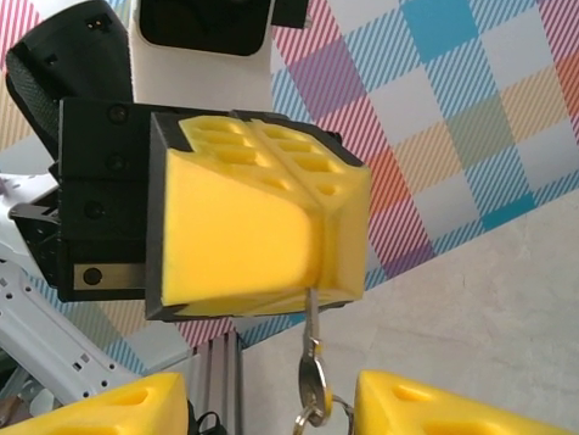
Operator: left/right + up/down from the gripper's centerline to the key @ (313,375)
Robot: You'd go 0.3 inches to the right and 0.2 inches up.
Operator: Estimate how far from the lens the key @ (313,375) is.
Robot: Close to 3.6 inches.
